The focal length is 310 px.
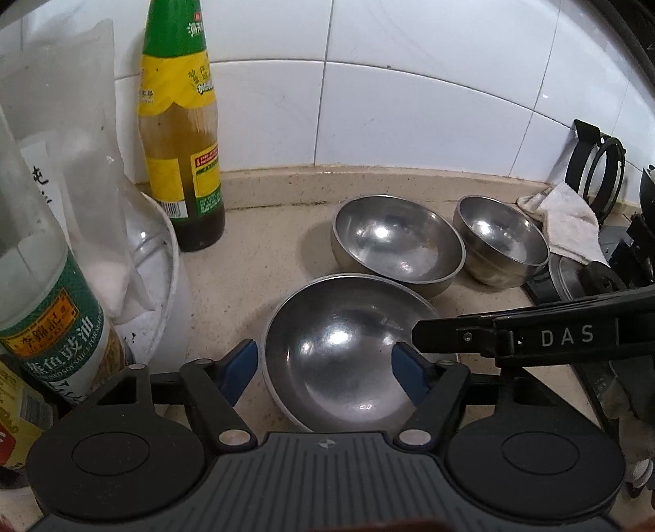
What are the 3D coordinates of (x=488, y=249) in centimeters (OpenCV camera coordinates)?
(14.4, -2.3, 24.4)

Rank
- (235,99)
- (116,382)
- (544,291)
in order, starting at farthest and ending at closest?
(544,291), (235,99), (116,382)

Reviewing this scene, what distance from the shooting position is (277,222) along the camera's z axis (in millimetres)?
327

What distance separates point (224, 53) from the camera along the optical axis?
22.1 centimetres

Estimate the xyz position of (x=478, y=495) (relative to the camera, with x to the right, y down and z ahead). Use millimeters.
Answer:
(28, 40, 40)

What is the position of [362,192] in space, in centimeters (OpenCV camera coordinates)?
(4.4, -10.3, 36.6)

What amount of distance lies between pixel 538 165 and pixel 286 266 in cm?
47.6

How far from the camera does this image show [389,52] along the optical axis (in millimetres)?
256

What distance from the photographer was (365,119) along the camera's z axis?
31.2 cm

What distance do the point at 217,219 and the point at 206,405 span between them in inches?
9.41

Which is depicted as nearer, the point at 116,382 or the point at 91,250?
the point at 116,382

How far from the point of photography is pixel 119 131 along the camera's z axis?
0.756ft

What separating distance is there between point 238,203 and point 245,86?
0.133m

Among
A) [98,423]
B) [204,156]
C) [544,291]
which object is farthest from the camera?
[544,291]

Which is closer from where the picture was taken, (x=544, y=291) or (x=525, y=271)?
(x=525, y=271)

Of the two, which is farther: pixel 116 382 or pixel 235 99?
pixel 235 99

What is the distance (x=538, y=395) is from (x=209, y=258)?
10.92 inches

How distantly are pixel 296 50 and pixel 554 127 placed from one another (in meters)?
0.435

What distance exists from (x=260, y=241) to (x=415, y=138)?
0.750ft

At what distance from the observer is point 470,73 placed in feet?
0.937

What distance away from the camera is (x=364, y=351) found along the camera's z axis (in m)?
0.193

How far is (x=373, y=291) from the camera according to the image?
0.202 metres

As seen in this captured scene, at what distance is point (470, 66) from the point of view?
279 millimetres
